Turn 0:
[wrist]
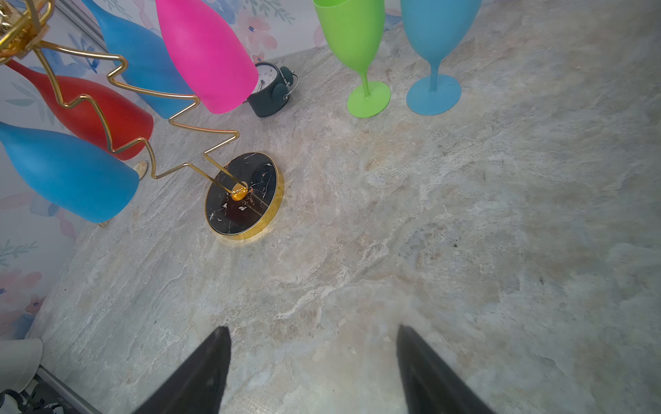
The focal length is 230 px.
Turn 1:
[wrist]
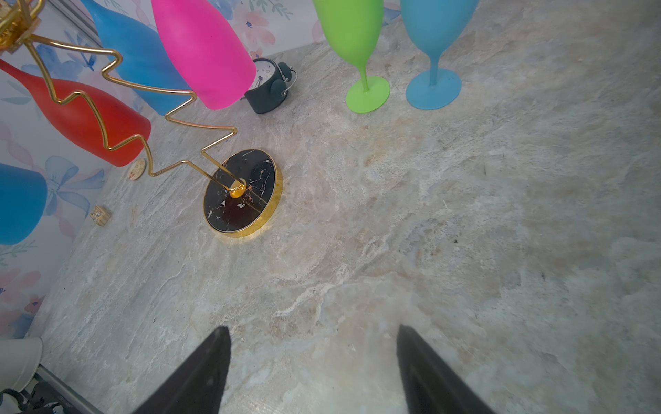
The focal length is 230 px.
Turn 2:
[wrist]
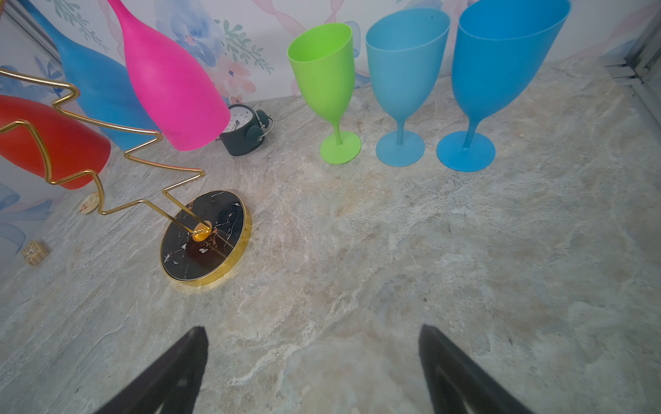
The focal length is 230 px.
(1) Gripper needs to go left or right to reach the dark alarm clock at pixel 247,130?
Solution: Left
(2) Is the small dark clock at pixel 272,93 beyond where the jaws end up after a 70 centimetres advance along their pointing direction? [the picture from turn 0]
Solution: No
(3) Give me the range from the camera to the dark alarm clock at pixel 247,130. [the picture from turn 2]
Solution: About 44.2 centimetres
